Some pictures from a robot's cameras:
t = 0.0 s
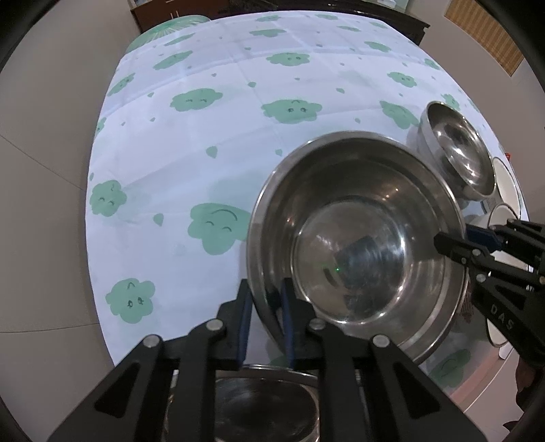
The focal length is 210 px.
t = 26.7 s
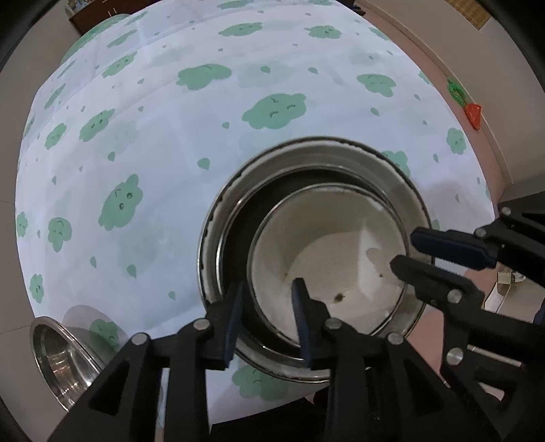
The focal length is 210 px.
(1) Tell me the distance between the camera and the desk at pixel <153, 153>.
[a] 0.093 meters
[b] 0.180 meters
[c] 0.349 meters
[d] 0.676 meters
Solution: b
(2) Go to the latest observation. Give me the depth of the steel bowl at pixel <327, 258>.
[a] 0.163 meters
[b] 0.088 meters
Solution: a
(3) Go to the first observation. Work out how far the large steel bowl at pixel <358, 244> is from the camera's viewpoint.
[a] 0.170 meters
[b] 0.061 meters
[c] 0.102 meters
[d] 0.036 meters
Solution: a
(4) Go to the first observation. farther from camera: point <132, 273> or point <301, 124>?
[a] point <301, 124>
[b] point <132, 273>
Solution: a
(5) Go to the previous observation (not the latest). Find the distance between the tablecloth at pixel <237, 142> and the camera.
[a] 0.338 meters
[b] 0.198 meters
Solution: b
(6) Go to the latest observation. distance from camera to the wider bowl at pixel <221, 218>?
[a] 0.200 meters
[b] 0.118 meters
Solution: b
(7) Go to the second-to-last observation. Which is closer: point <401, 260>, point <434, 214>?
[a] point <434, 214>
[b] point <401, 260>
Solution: a
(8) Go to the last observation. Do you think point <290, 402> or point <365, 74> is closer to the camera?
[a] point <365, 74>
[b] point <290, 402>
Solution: b
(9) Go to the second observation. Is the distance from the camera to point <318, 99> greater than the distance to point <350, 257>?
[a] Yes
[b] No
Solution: a
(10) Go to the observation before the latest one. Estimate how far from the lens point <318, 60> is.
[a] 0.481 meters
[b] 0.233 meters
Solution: b
